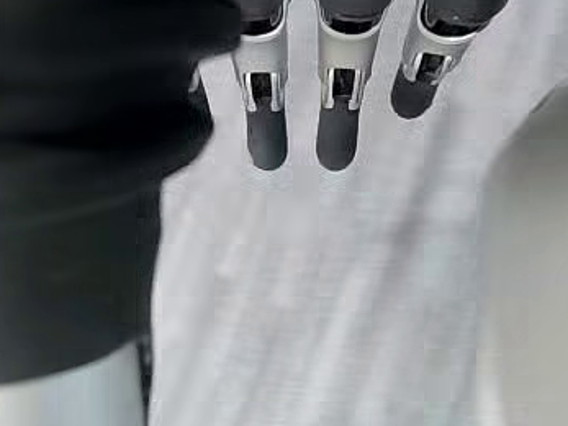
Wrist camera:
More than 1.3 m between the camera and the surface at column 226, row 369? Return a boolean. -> False
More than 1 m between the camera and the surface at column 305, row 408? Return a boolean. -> False
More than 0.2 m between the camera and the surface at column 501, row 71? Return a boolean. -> True
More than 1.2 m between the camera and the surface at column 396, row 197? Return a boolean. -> False
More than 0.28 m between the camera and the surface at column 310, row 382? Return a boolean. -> True
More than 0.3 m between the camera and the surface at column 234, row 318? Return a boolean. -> True
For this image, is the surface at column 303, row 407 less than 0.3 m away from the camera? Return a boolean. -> False
